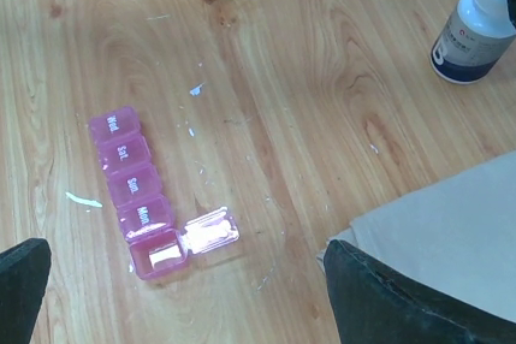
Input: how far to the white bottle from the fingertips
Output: 12.6 inches.
